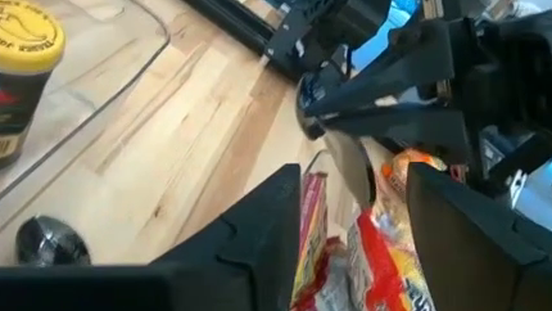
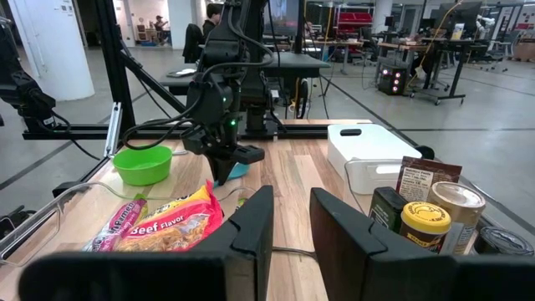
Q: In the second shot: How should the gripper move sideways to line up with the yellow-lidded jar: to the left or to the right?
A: right
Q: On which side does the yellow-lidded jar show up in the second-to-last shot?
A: left
